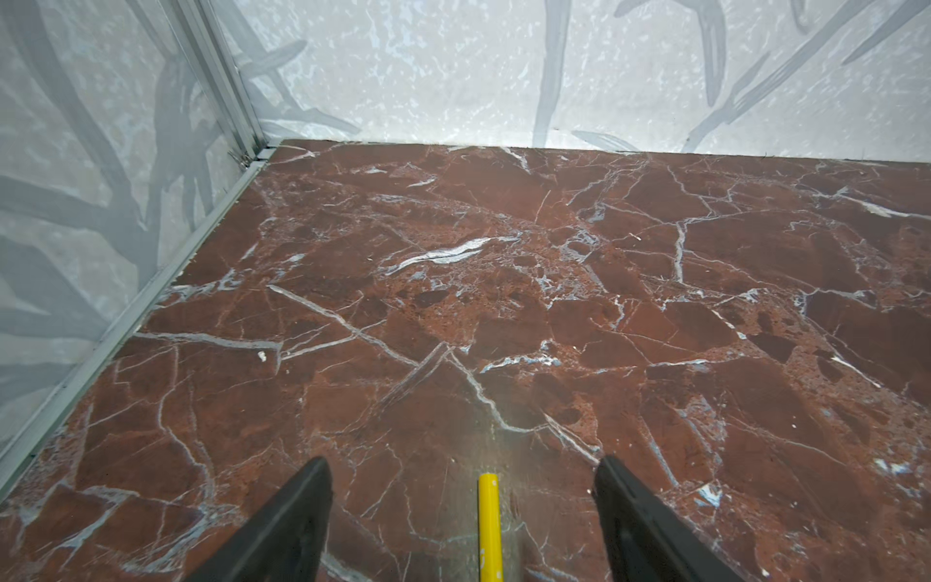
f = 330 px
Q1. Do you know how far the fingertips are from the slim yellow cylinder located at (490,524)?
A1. 0.09 m

